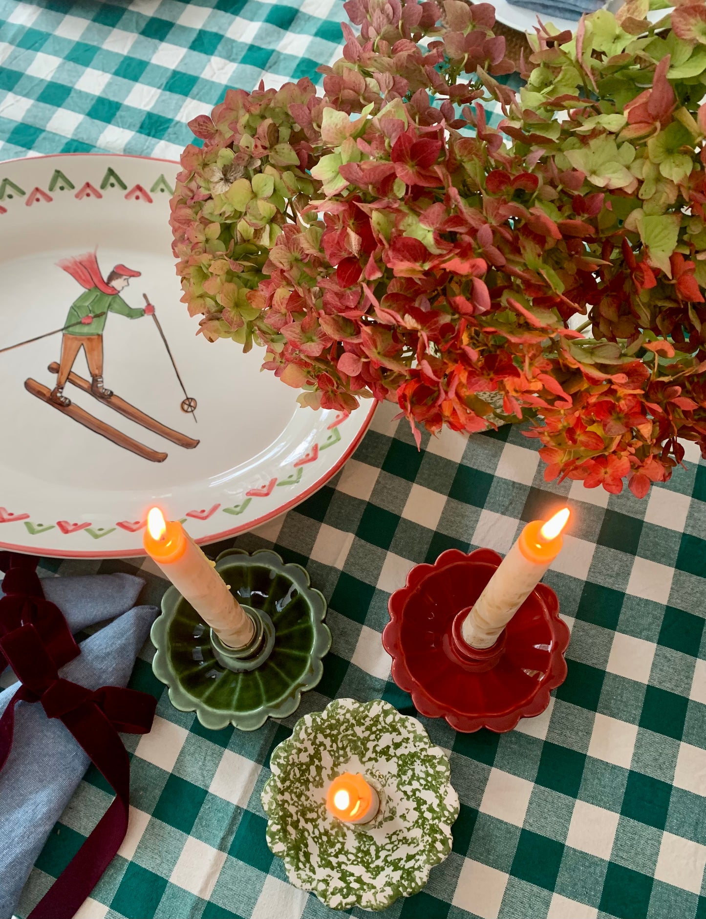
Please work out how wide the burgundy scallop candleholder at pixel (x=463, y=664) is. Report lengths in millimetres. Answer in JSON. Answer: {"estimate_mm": 118}
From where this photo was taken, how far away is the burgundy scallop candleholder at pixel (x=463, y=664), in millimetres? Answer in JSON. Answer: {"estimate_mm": 570}
